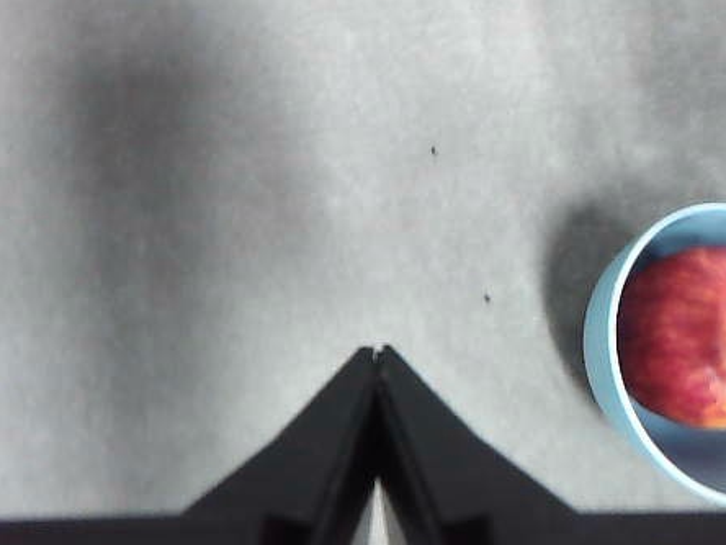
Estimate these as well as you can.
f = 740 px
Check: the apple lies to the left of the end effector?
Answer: no
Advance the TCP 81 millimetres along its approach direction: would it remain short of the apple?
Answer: yes
